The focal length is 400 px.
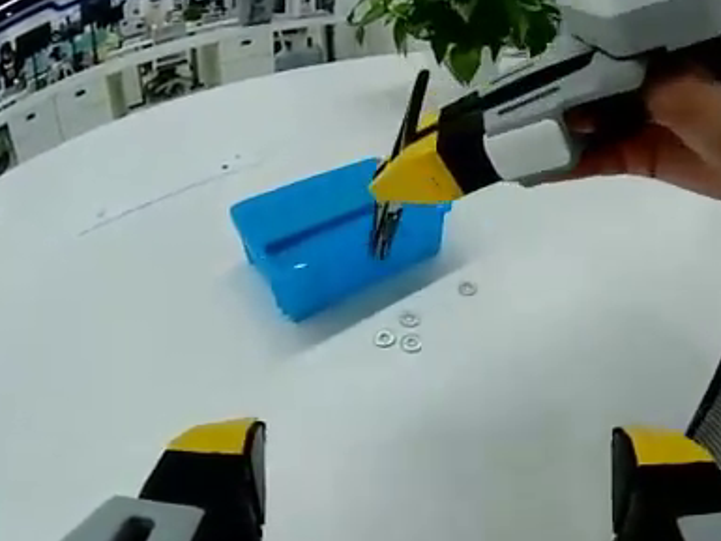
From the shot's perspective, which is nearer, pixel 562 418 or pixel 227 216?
pixel 562 418

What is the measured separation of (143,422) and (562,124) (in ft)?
1.02

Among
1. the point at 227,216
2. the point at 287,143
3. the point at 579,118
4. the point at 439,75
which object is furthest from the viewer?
the point at 439,75

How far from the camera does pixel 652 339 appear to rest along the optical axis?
0.25m

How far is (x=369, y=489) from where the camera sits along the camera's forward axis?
0.21 m

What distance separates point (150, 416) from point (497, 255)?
1.072 feet

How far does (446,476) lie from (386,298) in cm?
15.5

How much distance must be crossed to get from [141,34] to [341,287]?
199.95 inches

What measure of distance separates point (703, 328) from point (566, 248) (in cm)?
16.0

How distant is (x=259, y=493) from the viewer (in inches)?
3.67

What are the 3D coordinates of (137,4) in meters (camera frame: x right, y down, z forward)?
(-2.841, -2.915, 3.325)

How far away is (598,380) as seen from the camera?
0.24 metres

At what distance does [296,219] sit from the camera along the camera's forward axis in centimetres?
38.4

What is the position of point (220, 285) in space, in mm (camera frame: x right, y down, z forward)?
(-130, 16, 349)

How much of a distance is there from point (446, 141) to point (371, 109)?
586 mm

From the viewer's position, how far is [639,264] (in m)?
0.32

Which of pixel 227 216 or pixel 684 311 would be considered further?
pixel 227 216

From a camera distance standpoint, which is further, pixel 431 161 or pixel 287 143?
pixel 287 143

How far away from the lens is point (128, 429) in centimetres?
23.8

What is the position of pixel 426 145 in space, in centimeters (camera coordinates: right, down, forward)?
(2.7, -5.4, 16.2)

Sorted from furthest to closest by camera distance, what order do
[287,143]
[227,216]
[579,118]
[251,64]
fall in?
[251,64]
[287,143]
[227,216]
[579,118]

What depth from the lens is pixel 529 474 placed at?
19.8 cm

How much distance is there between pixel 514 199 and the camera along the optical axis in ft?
1.39
